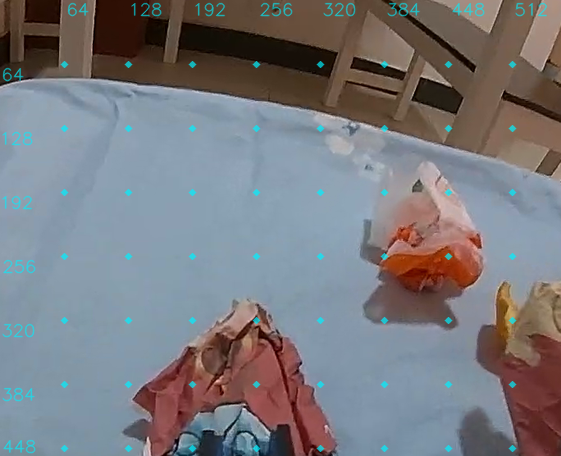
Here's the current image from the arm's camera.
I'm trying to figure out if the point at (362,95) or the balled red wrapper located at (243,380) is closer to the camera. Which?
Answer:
balled red wrapper located at (243,380)
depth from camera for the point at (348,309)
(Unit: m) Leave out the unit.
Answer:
0.219
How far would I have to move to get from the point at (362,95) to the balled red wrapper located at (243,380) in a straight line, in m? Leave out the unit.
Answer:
1.768
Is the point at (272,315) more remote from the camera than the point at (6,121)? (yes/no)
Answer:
no
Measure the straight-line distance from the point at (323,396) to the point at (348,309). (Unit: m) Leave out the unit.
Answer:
0.050
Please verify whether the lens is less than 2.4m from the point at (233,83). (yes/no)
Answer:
yes
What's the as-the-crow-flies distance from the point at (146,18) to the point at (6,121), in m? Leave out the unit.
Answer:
1.517
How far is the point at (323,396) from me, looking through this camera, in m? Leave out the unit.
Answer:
0.179
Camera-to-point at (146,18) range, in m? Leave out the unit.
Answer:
1.589
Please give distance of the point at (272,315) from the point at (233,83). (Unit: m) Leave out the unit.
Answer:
1.505
